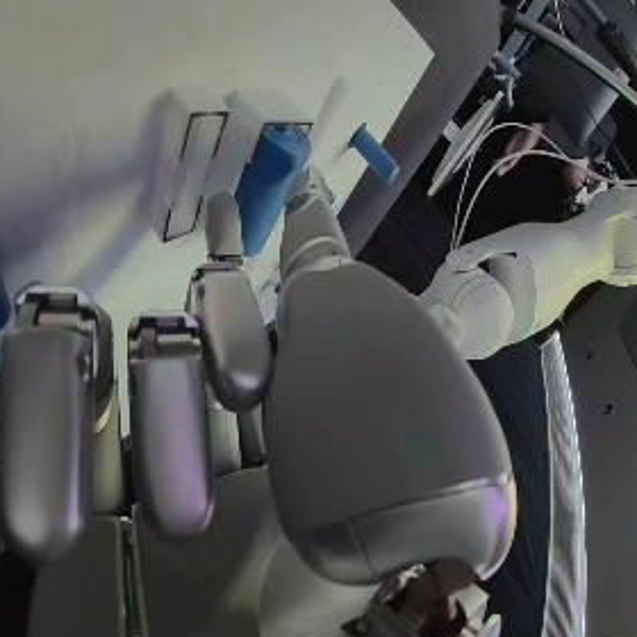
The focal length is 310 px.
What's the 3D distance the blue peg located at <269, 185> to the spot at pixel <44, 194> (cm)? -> 9.3 centimetres
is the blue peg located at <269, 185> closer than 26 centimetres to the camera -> Yep
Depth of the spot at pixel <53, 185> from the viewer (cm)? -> 7.3 centimetres
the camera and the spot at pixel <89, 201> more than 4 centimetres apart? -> Yep
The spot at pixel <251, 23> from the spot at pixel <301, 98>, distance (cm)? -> 6.1 centimetres
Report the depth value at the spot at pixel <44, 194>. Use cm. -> 7.2 centimetres
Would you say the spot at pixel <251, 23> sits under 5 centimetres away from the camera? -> Nope
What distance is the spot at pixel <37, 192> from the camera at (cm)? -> 6.9 centimetres
